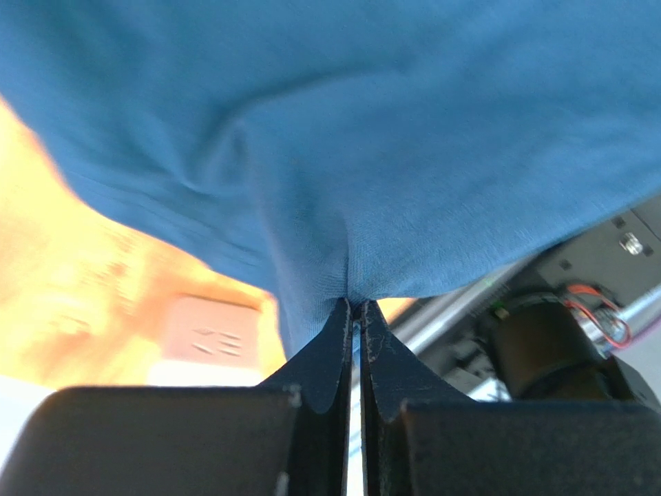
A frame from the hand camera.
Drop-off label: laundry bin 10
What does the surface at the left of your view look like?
Bright orange-yellow, with white below it
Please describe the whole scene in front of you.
A large piece of blue fabric fills the upper part of the view and reaches down to the tips of my dark gripper fingers. Behind it on the left is a blurry orange-yellow area with a pinkish, block-like shape. On the lower right there is some equipment with a dark cylindrical part, thin coloured wires and metallic parts.
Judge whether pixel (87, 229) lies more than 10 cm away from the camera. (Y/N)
Y
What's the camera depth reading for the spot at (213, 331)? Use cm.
25.6 cm
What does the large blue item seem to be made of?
Soft fabric
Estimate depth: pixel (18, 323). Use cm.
27.5 cm
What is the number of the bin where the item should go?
10
